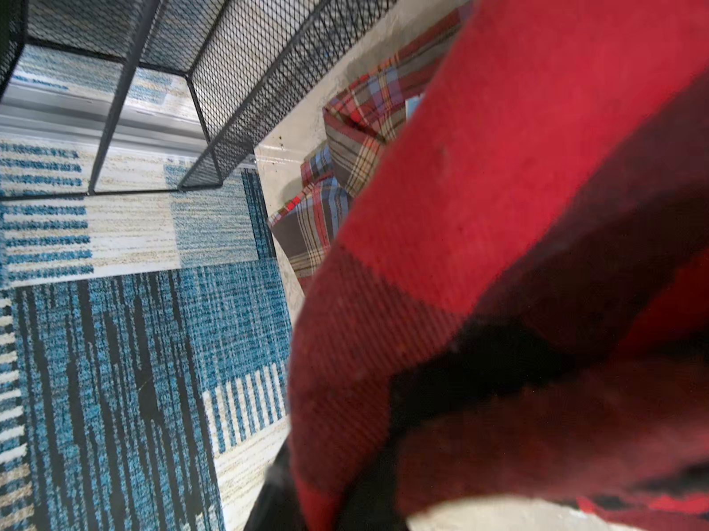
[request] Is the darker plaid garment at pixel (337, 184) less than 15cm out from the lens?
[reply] Nope
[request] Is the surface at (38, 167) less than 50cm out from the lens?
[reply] Yep
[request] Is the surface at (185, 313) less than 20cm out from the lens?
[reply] Nope
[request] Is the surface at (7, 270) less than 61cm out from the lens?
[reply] Yep
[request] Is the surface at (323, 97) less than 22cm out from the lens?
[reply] Nope
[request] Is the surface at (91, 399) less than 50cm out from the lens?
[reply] Yep
